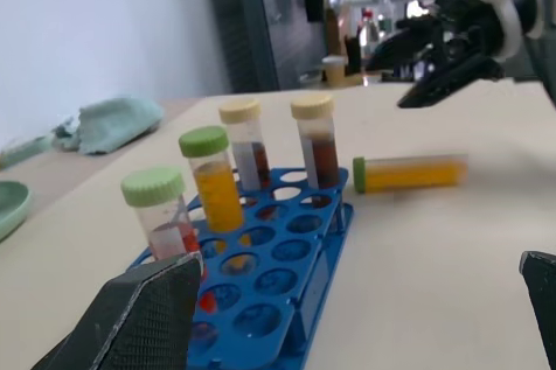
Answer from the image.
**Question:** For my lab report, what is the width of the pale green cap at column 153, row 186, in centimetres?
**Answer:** 3.3

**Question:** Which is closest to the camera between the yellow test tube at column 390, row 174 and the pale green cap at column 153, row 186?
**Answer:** pale green cap

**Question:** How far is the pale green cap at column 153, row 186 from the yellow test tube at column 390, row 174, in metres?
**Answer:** 0.262

